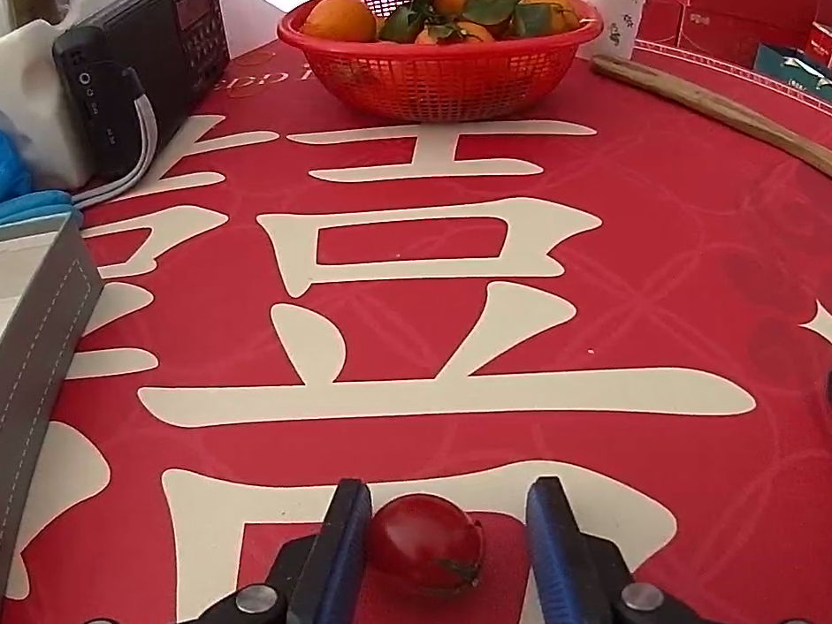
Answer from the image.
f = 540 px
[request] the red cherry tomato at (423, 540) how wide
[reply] 2.5 cm
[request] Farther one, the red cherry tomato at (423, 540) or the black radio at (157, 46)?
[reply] the black radio
